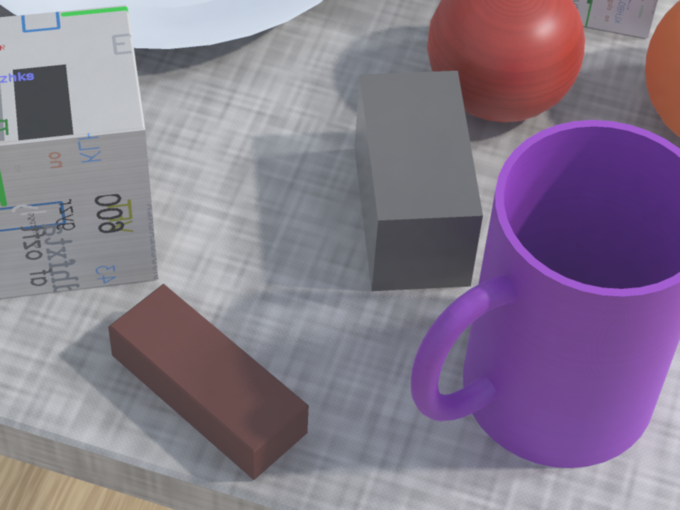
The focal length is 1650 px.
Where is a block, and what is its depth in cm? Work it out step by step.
Pixel: (209, 380)
Endpoints: (129, 309), (288, 449)
Apparent size = √((288 − 129)² + (449 − 309)²) = 212 px
True size ≈ 8.3 cm
Distance = focal length × true size / apparent size = 1650 × 8.3 / 212 = 64.6 cm
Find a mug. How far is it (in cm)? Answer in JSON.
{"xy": [554, 331], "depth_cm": 56.3}
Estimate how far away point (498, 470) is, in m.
0.629
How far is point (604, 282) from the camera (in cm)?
65.2
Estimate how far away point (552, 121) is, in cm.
73.7
